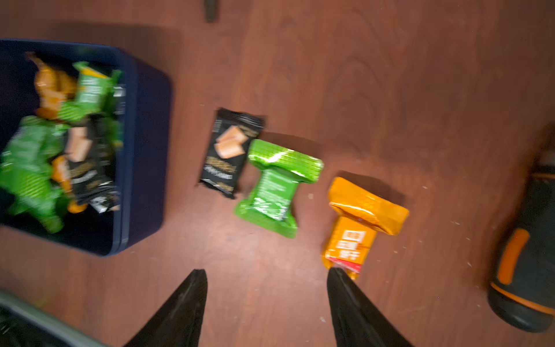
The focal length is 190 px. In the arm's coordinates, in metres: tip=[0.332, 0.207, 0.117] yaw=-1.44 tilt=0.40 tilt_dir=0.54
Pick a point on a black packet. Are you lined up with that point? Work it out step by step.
Black packet: pixel (238, 127)
Where the gripper would land: (288, 216)
Error right in the image ≈ -0.052 m
Error up in the image ≈ 0.082 m
Image right, in the arm's axes = (cos(yaw), sin(yaw)) = (cos(-1.44), sin(-1.44)) = (0.130, -0.991)
Image up, in the arm's axes = (-sin(yaw), cos(yaw)) = (0.991, 0.130)
Move = error right * image right + error up * image up = -0.052 * (0.130, -0.991) + 0.082 * (0.991, 0.130) = (0.075, 0.062) m
Target = tip + move = (0.332, 0.207) + (0.075, 0.062) = (0.407, 0.269) m
Length of the move = sqrt(0.075^2 + 0.062^2) = 0.097 m
Lined up (within 0.02 m)? 0.097 >= 0.02, so no
